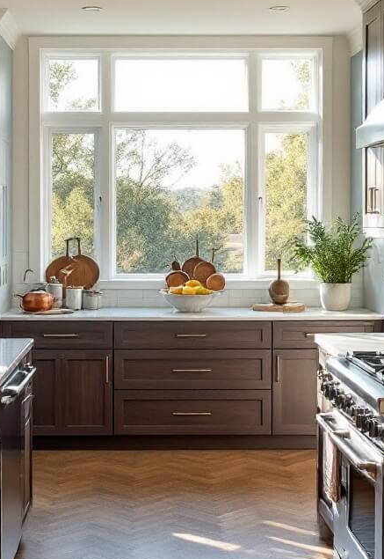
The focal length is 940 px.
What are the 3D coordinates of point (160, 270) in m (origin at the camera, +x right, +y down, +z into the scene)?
(-0.23, -0.06, 6.66)

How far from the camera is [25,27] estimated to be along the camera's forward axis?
20.2 ft

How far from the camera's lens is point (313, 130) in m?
6.68

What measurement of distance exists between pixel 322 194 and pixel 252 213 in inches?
19.8

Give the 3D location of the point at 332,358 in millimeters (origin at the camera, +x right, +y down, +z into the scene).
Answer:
(597, 337, 4054)

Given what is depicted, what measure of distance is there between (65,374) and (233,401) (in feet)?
3.52

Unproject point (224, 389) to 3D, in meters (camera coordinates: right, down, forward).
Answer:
(0.20, 0.69, 5.95)

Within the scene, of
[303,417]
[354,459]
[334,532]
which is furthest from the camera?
[303,417]

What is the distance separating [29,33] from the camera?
20.8 feet

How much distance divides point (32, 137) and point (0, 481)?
11.5 ft

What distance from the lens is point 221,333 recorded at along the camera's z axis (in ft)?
19.5

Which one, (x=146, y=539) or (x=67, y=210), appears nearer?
(x=146, y=539)

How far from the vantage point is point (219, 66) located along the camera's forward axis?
664 centimetres

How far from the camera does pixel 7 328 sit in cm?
584

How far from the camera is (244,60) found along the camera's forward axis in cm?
664

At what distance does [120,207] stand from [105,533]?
2.81 meters

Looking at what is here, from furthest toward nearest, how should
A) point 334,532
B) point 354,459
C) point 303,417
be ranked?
point 303,417, point 334,532, point 354,459

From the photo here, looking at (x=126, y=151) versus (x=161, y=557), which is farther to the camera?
(x=126, y=151)

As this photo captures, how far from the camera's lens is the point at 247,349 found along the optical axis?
5.95 meters

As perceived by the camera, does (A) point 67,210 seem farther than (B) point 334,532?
Yes

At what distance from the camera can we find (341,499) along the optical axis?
368cm

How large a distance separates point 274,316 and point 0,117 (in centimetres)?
213

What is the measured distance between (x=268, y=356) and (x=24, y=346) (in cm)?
218
